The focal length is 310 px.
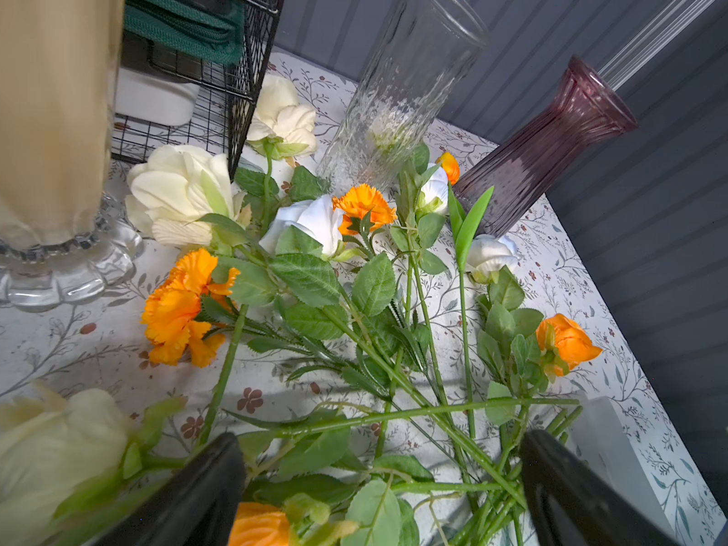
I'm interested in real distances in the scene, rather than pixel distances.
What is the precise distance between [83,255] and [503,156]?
412 millimetres

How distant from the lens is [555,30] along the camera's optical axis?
514mm

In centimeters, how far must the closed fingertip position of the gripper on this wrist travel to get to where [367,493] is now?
10.7

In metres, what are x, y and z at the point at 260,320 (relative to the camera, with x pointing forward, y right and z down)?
(0.247, -0.081, 0.035)

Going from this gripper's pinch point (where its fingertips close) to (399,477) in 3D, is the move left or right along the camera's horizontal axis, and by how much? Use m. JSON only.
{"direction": "right", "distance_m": 0.020}

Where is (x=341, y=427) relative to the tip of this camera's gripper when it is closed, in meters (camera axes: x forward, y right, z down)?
(0.114, -0.020, 0.048)

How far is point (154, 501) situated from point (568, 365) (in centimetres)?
38.9

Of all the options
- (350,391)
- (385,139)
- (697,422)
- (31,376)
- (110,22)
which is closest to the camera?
(110,22)

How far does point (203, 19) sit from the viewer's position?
201 millimetres

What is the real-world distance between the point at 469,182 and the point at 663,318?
0.444 m

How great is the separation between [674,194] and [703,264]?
0.122 m

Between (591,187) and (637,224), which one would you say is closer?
(637,224)

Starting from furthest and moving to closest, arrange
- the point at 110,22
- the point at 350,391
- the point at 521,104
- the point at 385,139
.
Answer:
1. the point at 521,104
2. the point at 385,139
3. the point at 350,391
4. the point at 110,22

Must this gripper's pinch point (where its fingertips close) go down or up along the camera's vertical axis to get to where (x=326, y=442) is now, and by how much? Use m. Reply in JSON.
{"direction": "down", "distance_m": 0.053}

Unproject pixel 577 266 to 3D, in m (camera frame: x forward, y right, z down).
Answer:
(0.577, 0.419, -0.011)

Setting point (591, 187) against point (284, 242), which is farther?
point (591, 187)

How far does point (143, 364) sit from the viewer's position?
201 millimetres

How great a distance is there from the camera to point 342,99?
0.455 metres

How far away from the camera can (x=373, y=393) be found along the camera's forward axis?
9.75 inches

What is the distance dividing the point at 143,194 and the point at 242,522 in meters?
0.183

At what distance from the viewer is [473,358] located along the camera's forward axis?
0.337m

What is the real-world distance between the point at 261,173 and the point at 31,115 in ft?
0.688

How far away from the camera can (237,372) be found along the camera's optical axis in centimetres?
22.3

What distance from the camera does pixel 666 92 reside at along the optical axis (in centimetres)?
53.1

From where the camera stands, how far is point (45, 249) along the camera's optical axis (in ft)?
0.577

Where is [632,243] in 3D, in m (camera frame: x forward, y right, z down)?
(0.560, 0.516, -0.053)

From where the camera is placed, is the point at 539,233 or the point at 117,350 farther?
the point at 539,233
